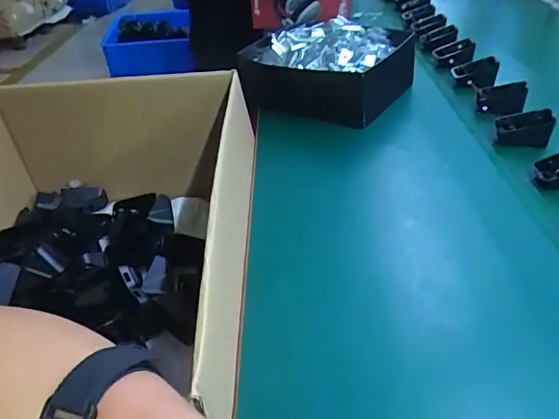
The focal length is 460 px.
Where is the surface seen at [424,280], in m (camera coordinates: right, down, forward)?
(0.134, 0.066, 0.428)

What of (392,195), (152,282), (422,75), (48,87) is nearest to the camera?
(392,195)

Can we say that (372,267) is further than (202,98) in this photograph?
No

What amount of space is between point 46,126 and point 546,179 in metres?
0.707

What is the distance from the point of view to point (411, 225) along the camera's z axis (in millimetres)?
493

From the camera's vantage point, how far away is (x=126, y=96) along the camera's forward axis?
0.677m

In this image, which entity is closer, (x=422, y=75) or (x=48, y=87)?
(x=48, y=87)

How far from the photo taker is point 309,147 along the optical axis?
2.213ft

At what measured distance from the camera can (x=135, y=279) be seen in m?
0.583

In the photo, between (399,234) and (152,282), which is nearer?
(399,234)

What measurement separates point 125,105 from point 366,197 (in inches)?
15.19

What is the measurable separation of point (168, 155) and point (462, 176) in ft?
1.515

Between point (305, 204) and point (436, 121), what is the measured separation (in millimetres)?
259

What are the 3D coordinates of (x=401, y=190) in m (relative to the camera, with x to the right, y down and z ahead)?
(0.143, -0.022, 0.542)

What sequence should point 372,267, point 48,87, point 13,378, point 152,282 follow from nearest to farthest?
point 13,378 < point 372,267 < point 152,282 < point 48,87

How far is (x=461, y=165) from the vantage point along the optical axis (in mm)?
581

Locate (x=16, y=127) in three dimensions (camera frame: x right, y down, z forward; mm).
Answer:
(-411, -129, 724)

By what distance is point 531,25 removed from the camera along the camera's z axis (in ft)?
4.360

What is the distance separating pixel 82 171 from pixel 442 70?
673mm

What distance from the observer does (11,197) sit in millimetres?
832

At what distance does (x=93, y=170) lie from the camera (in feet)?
2.613

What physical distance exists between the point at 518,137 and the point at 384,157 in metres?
0.174

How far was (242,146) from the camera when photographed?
0.672m
